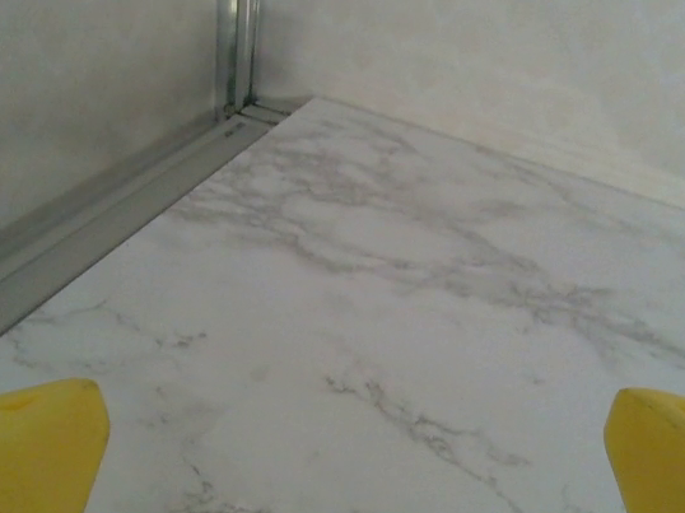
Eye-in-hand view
Work out how far the metal channel at (87, 219) is from the camera's viewpoint.
12.4 in
How far into the scene is pixel (432, 266), counting from the camera?
12.6 in
I'd like the distance from the camera to pixel (8, 488).
2.8 in
Find the distance between pixel (677, 106) and the camera.
15.8 in
